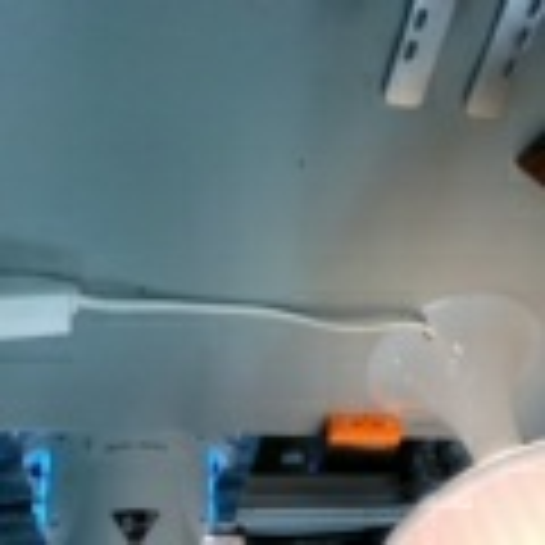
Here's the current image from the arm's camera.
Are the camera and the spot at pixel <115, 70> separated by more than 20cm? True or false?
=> true
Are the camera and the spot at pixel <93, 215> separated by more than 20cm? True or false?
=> true
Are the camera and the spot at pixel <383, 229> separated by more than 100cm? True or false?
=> false
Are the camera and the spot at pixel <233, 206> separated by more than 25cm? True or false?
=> true
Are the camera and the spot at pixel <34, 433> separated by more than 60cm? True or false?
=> false
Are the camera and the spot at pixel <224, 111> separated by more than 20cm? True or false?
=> true
